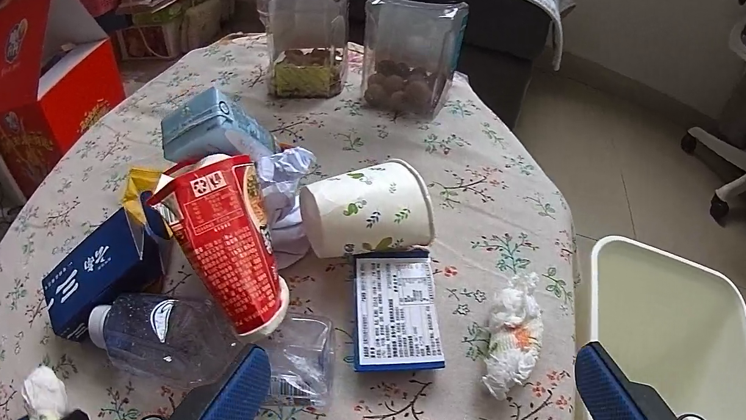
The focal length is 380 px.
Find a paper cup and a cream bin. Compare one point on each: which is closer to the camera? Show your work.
Paper cup: at (370, 209), depth ≈ 24.6 cm
Cream bin: at (669, 334), depth ≈ 38.6 cm
Comparison: 24.6 < 38.6
Closer to the camera: paper cup
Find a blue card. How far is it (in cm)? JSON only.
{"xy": [398, 312], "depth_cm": 24.2}
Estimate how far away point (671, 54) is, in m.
0.973
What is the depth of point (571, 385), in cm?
24.5
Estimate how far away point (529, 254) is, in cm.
31.0
